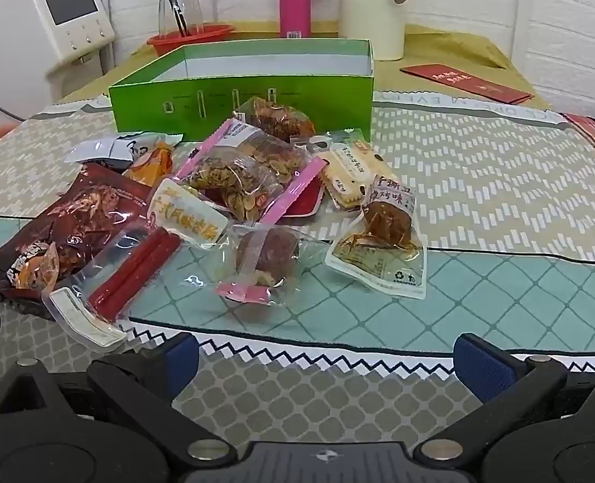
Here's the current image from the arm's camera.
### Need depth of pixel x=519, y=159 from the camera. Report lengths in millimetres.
That's 347mm.

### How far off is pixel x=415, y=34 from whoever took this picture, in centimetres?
I'd say 72.1cm.

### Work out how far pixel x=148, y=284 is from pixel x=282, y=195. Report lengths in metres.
I get 0.108m.

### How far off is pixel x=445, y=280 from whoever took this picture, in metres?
It's about 0.225m away.

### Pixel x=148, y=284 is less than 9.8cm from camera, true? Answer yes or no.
No

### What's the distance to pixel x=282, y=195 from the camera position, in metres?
About 0.275m.

